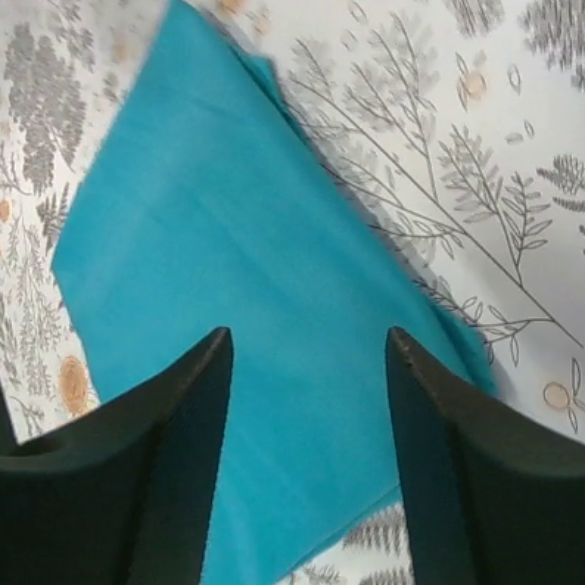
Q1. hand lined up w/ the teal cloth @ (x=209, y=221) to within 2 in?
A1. No.

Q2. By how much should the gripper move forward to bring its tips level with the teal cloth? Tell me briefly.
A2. Roughly 4.1 in ahead of the tips.

